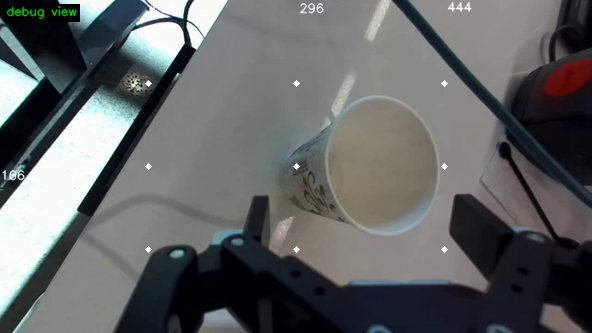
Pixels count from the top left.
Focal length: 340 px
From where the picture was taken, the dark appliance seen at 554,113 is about 0.375 m away.
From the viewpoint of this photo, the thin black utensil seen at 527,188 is 0.436 m away.
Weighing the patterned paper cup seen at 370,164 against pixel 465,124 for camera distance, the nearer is the patterned paper cup seen at 370,164.
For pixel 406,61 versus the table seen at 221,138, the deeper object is pixel 406,61.
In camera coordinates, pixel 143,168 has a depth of 0.262 m.
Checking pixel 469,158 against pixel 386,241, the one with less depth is pixel 386,241.
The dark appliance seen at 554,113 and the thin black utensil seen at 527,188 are 0.105 m apart.
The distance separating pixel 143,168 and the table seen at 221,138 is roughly 0.066 m.
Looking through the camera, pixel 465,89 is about 0.414 m away.
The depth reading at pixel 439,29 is 0.406 m.
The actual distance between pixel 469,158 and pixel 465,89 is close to 0.085 m.
